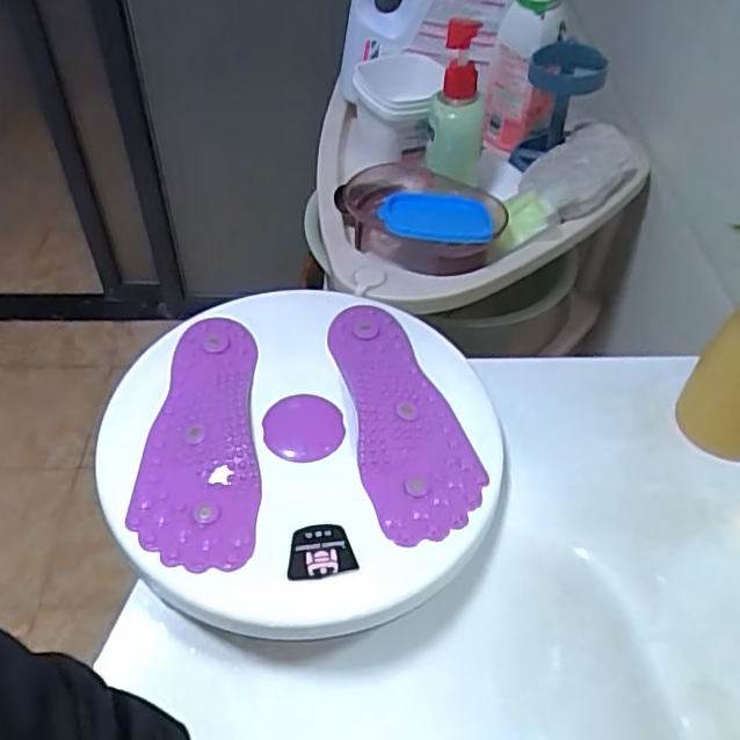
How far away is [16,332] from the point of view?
70.30 inches

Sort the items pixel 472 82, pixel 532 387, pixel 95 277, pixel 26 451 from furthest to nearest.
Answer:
pixel 95 277 → pixel 26 451 → pixel 472 82 → pixel 532 387

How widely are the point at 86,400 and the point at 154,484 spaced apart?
1.283 m

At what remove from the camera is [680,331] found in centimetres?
76.7

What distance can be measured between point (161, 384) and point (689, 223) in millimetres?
544

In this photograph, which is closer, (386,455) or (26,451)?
(386,455)

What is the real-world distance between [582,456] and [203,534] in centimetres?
26.8

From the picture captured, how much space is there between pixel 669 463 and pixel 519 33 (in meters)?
0.485

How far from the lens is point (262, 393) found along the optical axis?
0.491 meters

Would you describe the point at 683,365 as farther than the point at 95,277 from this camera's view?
No

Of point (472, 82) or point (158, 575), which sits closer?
point (158, 575)

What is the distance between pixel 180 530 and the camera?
1.380ft

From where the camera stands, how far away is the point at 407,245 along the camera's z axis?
70.0 cm

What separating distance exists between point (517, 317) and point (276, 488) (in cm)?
39.3

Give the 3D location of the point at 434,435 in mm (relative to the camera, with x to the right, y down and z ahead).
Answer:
(42, 43, 472)

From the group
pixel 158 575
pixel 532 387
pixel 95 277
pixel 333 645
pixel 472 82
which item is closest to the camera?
pixel 158 575

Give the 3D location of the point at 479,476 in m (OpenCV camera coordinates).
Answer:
(0.070, 0.067, 0.455)

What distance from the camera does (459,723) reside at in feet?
1.508

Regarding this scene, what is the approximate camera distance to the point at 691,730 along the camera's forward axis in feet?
1.277

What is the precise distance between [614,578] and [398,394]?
0.180m

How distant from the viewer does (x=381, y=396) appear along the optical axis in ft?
1.592

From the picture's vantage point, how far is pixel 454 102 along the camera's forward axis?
2.171 ft

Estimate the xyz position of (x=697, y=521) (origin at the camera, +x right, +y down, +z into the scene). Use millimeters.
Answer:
(216, 100, 471)
